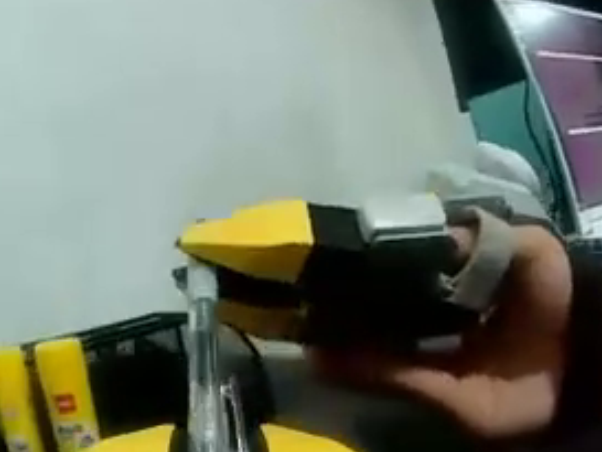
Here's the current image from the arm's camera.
Measured from the camera, the closer of the point at <519, 226> and the point at <43, 375> is the point at <519, 226>.
Of the two, the point at <534, 349> and the point at <437, 137>, the one nearest the camera is the point at <534, 349>.
Relative to the camera, the point at <559, 334> sits at a depth of 171 millimetres.
Between the point at <226, 106> and the point at <543, 420>, the object deeper in the scene is the point at <226, 106>.
The distance separating the point at <43, 375> and the point at <534, 349> is roughly 260 millimetres.
The segment joining the point at <437, 137> and the point at <519, 226> has a length of 1769 millimetres.
